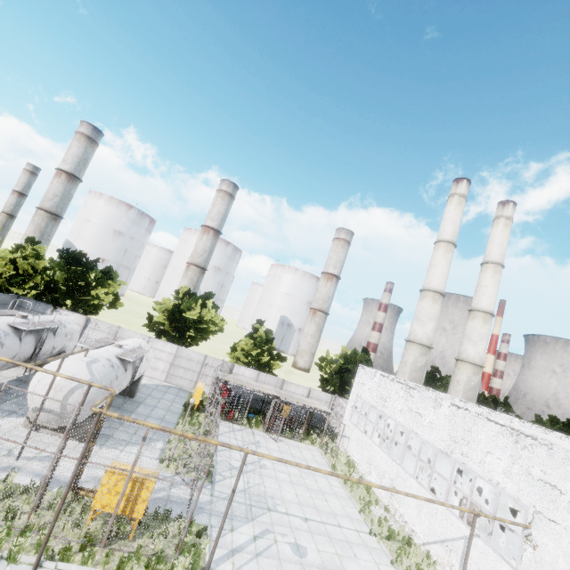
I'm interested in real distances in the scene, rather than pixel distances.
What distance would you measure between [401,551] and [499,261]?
107 feet

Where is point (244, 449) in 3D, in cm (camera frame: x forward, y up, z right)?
(954, -550, -136)

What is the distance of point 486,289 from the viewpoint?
3388 centimetres

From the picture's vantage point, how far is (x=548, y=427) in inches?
1580

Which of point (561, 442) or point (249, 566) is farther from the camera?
point (561, 442)

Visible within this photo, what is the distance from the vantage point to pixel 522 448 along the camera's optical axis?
1269 centimetres

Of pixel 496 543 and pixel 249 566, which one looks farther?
pixel 496 543

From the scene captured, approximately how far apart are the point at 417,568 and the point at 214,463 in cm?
1129

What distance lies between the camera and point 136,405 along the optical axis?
2097cm

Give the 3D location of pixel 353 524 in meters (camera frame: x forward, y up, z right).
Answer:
(15.66, -13.14, 3.74)

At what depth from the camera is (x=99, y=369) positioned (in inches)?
568

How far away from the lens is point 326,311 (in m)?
79.4

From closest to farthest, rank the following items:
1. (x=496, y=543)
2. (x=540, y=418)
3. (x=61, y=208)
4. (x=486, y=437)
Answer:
(x=486, y=437) → (x=496, y=543) → (x=540, y=418) → (x=61, y=208)

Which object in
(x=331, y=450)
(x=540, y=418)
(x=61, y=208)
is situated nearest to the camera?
(x=331, y=450)

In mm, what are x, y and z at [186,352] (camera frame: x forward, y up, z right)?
(28922, -6824, -9987)

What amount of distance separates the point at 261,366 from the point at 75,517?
75.6 ft

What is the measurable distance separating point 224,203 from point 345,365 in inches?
2236

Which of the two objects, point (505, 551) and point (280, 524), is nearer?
point (280, 524)

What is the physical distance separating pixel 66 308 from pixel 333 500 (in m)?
28.5

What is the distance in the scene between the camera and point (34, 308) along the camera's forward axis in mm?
26672

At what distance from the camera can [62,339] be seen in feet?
67.4

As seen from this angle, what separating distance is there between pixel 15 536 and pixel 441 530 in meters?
18.2

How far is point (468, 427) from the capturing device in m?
15.4
